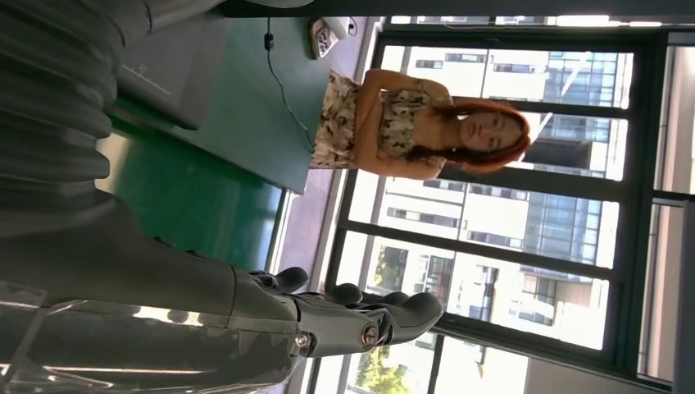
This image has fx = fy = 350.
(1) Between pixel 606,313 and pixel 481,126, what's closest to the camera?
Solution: pixel 481,126
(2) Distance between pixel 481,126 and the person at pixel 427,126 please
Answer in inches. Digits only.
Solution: 6.3
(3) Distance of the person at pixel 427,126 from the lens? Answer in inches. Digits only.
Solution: 43.5
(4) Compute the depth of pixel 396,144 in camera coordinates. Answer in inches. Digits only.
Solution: 44.6
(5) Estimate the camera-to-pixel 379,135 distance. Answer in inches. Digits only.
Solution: 45.0
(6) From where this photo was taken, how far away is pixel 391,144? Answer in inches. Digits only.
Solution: 44.7
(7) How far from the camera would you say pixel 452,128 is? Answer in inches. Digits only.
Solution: 42.3
